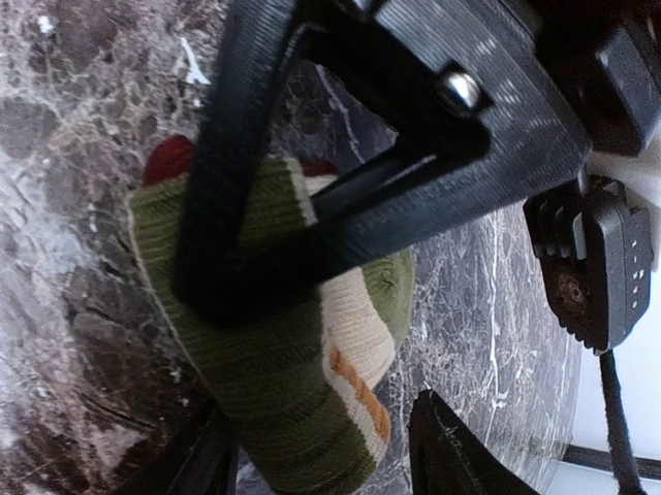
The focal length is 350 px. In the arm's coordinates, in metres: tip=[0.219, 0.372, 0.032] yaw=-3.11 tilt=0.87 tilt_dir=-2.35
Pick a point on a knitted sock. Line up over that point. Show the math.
Knitted sock: at (311, 423)
Spot straight below the gripper: (322, 426)
Offset right in the image ≈ -0.016 m
Offset up in the image ≈ 0.010 m
Image right, in the arm's axes = (cos(yaw), sin(yaw)) = (cos(-3.11), sin(-3.11)) = (-1.000, -0.032)
Image up, in the arm's axes = (-sin(yaw), cos(yaw)) = (0.032, -1.000)
Move = offset right × image right + offset up × image up = -0.016 × (-1.000, -0.032) + 0.010 × (0.032, -1.000) = (0.016, -0.009) m
Goal = tip + move = (0.219, 0.372) + (0.016, -0.009) = (0.235, 0.363) m
Distance to move = √(0.016² + (-0.009)²) = 0.018 m
Lined up before the move (within 0.02 m)? 0.018 < 0.02, so yes
